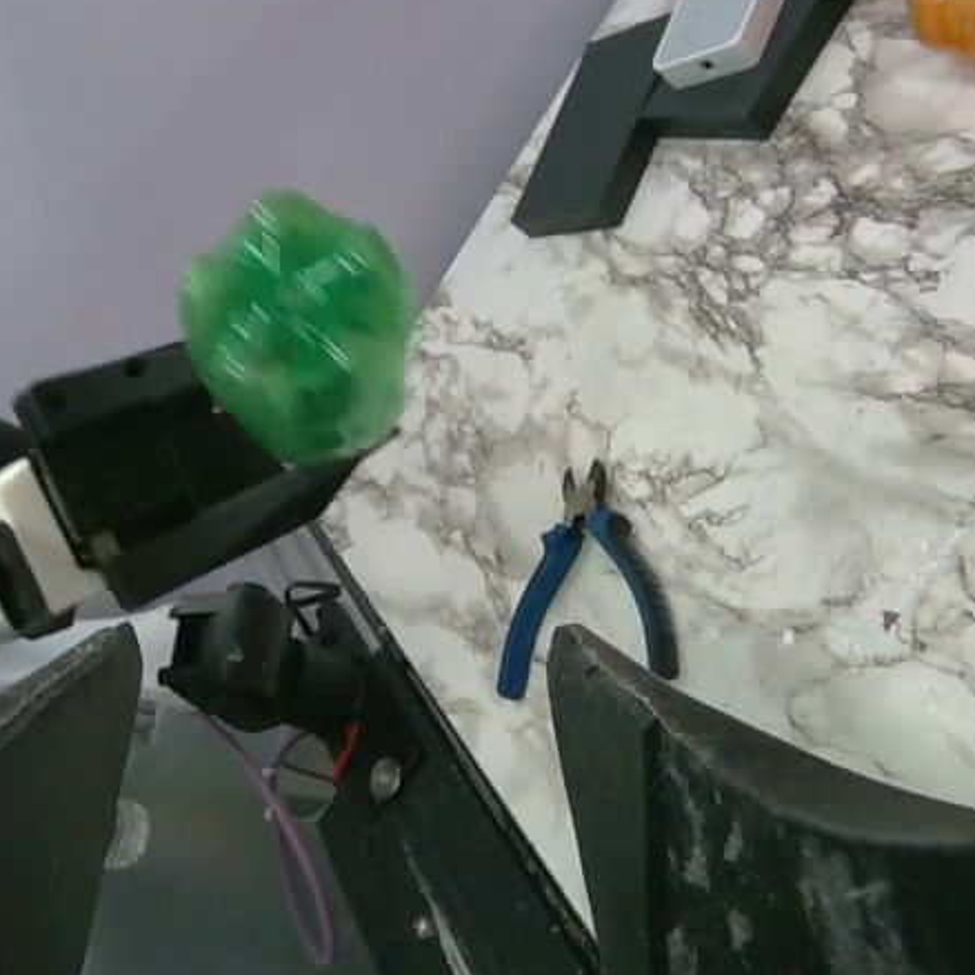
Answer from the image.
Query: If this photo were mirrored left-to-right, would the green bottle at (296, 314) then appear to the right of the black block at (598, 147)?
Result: Yes.
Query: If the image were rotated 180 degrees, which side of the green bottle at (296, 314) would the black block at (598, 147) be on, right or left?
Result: Left.
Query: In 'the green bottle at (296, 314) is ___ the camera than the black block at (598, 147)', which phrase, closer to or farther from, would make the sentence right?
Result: Closer to.
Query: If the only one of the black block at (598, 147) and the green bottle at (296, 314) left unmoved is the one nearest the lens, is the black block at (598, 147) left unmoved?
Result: No.
